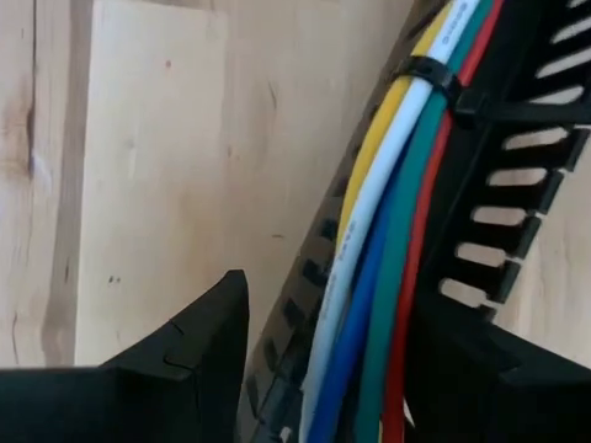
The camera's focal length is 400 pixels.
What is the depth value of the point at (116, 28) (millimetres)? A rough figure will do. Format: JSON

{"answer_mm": 135}

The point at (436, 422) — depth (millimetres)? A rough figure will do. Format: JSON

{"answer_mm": 78}

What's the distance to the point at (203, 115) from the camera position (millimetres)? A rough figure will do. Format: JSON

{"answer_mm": 142}

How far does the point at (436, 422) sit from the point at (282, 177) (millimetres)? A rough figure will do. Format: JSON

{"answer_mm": 95}

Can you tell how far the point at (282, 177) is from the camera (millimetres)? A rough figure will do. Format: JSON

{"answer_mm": 148}

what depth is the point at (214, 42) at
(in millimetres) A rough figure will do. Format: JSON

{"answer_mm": 141}

